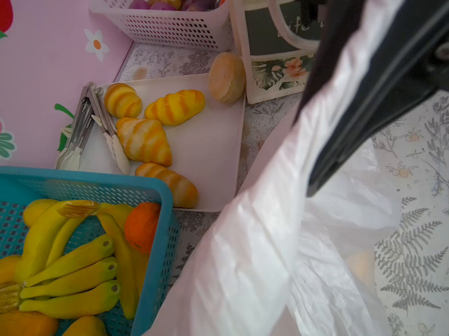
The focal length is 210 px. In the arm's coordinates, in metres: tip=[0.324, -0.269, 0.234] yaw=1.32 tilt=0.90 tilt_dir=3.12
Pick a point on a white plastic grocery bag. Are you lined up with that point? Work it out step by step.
White plastic grocery bag: pixel (271, 224)
Spot straight below the gripper: (278, 275)
Offset right in the picture ≈ 0.024 m, ignoring height (the point only appears left of the landing spot because of the viewpoint)
Offset up in the picture ≈ 0.020 m
Picture right, in the arm's axes = (cos(yaw), sin(yaw)) = (cos(1.32), sin(1.32)) = (0.248, 0.969)
Picture up, in the arm's axes = (-sin(yaw), cos(yaw)) = (-0.969, 0.248)
Move = offset right × picture right + offset up × picture up = 0.024 × (0.248, 0.969) + 0.020 × (-0.969, 0.248) = (-0.013, 0.028) m
Goal = tip + move = (0.324, -0.269) + (-0.013, 0.028) = (0.311, -0.241) m
Length of the move = √((-0.013)² + 0.028²) = 0.031 m
Lined up (within 0.02 m)? 0.031 ≥ 0.02, so no
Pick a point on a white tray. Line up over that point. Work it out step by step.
White tray: pixel (204, 141)
Spot straight below the gripper: (278, 275)
Offset right in the picture ≈ -0.118 m
Offset up in the picture ≈ 0.214 m
Picture right, in the arm's axes = (cos(yaw), sin(yaw)) = (cos(1.32), sin(1.32)) = (0.248, 0.969)
Picture up, in the arm's axes = (-sin(yaw), cos(yaw)) = (-0.969, 0.248)
Move = offset right × picture right + offset up × picture up = -0.118 × (0.248, 0.969) + 0.214 × (-0.969, 0.248) = (-0.237, -0.061) m
Goal = tip + move = (0.324, -0.269) + (-0.237, -0.061) = (0.087, -0.330) m
Length of the move = √((-0.237)² + (-0.061)²) = 0.245 m
Lined up before moving (within 0.02 m)? 0.245 ≥ 0.02, so no
